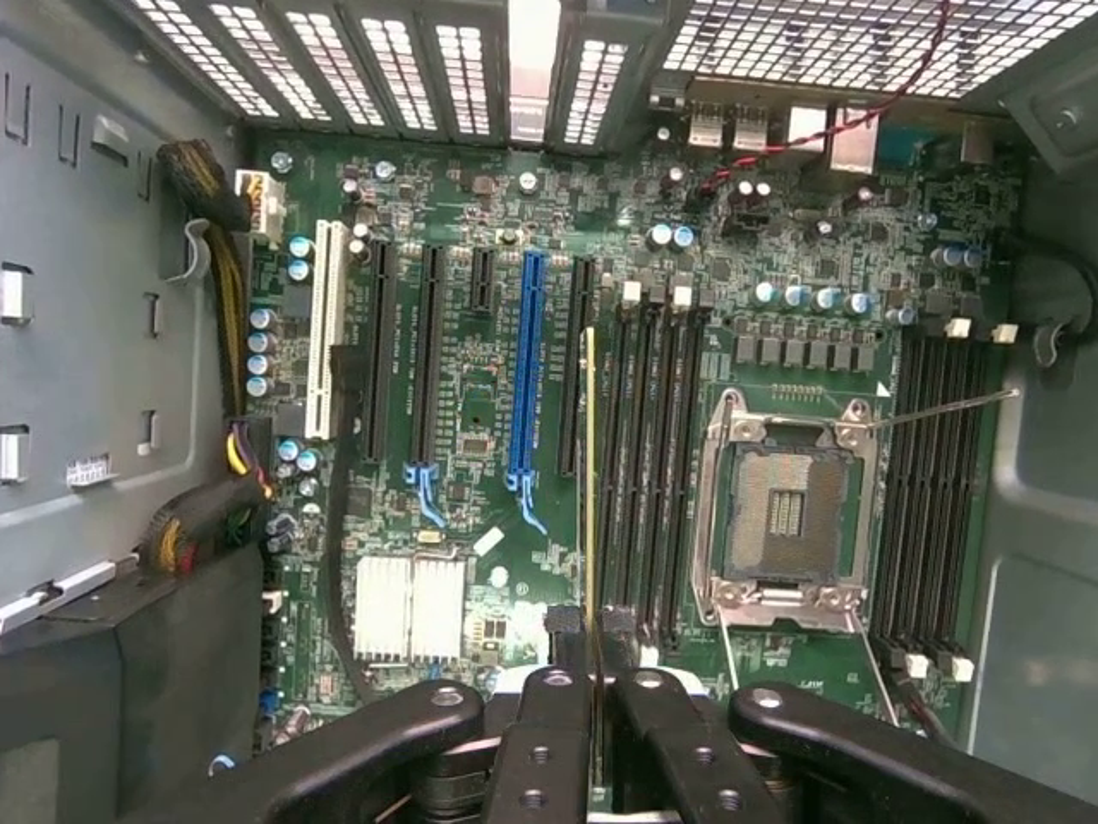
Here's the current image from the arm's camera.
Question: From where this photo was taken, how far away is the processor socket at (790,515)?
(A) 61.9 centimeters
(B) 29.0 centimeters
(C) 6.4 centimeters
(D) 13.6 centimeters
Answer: B

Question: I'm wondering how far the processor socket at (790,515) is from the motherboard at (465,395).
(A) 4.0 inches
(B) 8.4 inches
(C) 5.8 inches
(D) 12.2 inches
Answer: C

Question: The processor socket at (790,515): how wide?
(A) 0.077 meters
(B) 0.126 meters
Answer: A

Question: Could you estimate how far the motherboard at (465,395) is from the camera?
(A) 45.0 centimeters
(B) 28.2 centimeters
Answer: B

